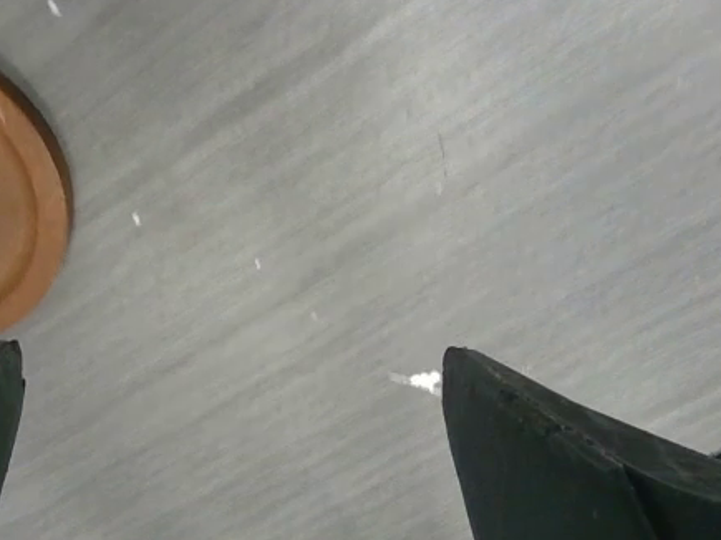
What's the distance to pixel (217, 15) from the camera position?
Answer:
216 mm
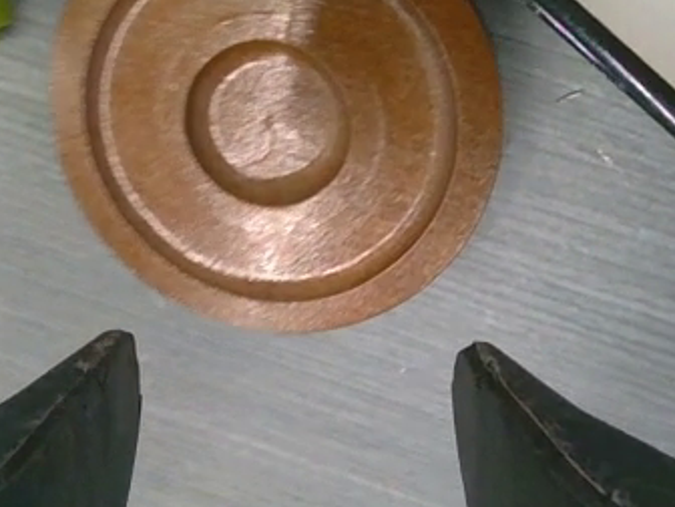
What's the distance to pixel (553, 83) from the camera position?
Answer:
203 mm
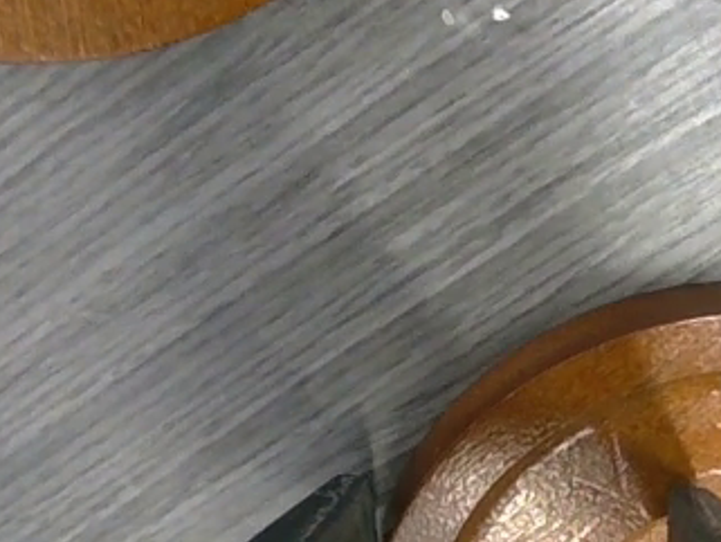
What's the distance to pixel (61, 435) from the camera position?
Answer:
152 mm
